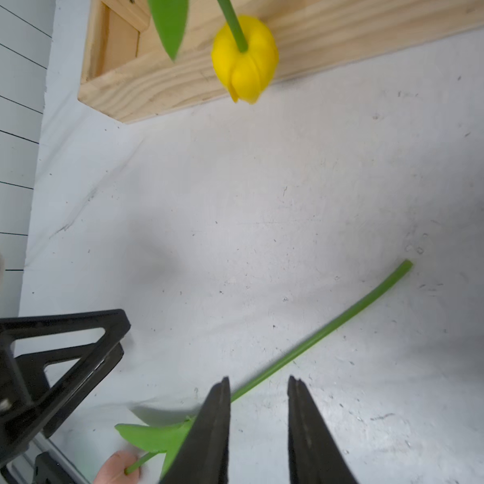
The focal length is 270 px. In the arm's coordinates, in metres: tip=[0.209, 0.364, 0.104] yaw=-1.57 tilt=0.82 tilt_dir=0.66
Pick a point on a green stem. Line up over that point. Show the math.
Green stem: pixel (401, 271)
Going straight down, the gripper lands at: (336, 350)
Gap right in the picture ≈ 0.039 m
Gap up in the picture ≈ 0.044 m
Picture right, in the arm's axes = (cos(yaw), sin(yaw)) = (cos(-1.57), sin(-1.57)) = (0.001, -1.000)
Picture up, in the arm's axes = (-sin(yaw), cos(yaw)) = (1.000, 0.001)
Move = gap right · picture right + gap up · picture up = 0.039 · (0.001, -1.000) + 0.044 · (1.000, 0.001) = (0.044, -0.039) m
Target = tip + move = (0.209, 0.364) + (0.044, -0.039) = (0.253, 0.325) m
Distance to move = √(0.044² + (-0.039)²) = 0.059 m
Lined up before the move (within 0.02 m)? 0.059 ≥ 0.02, so no
